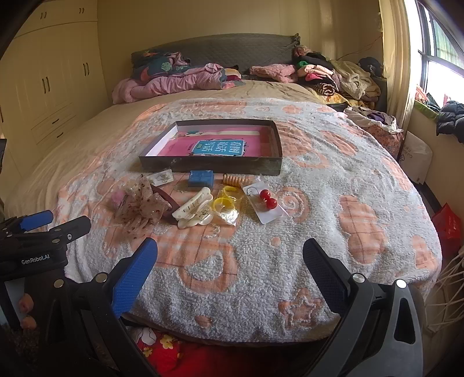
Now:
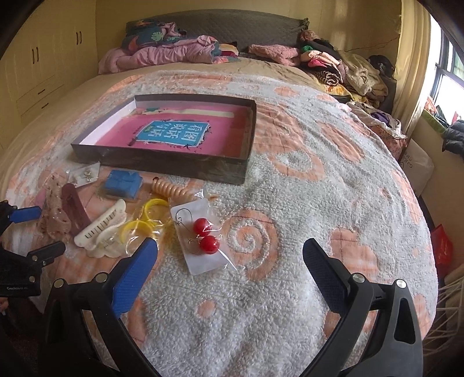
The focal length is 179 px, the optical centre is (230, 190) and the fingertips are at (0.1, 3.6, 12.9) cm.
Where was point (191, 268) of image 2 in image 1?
[261, 220]
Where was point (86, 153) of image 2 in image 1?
[152, 164]
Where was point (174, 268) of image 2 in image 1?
[250, 223]
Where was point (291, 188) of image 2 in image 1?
[309, 174]
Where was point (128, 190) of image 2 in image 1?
[208, 181]
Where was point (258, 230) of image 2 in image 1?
[295, 197]
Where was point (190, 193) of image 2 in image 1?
[250, 180]
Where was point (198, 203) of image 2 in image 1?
[258, 183]
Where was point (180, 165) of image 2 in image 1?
[238, 165]
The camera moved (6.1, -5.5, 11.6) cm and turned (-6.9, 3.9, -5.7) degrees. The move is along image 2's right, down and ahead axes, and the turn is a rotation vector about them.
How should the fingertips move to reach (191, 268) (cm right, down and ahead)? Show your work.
Same point in image 1: (261, 220)
Lens distortion: too large to triangulate
Depth ≈ 14.9 cm
Right of the camera ≈ -3.5 cm
Down from the camera ≈ 7.1 cm
Offset = (right, down, depth) − fingertips = (-3.5, 7.1, 14.9) − (0.1, 3.6, 12.9) = (-3.6, 3.5, 2.0) cm
Is that point where the fingertips would close? no
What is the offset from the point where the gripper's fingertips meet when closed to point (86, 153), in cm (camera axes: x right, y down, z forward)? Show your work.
Same point in image 1: (152, 164)
Lens distortion: too large to triangulate
Depth ≈ 21.4 cm
Right of the camera ≈ -23.2 cm
Down from the camera ≈ -5.9 cm
Offset = (right, down, depth) − fingertips = (-23.2, -5.9, 21.4) − (0.1, 3.6, 12.9) = (-23.3, -9.5, 8.5) cm
Is that point where the fingertips would close? no
